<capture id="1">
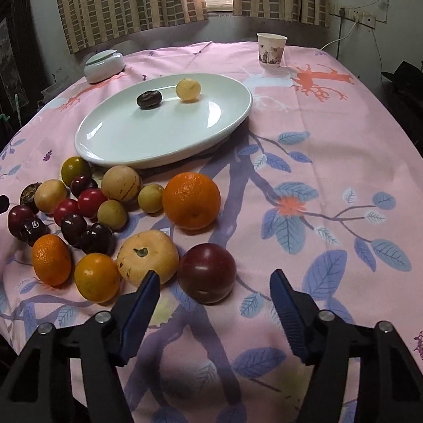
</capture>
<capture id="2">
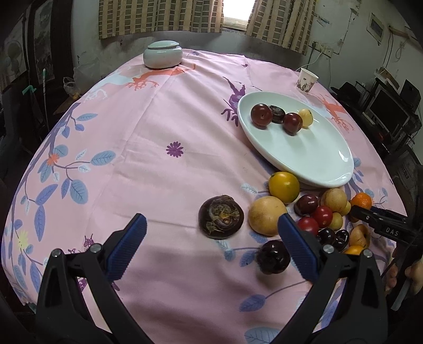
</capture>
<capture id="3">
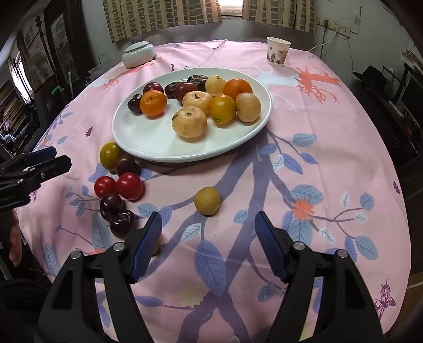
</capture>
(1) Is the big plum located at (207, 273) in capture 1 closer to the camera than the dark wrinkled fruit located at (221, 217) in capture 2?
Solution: Yep.
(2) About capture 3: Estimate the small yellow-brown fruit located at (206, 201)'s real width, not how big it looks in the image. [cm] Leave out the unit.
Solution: 2.6
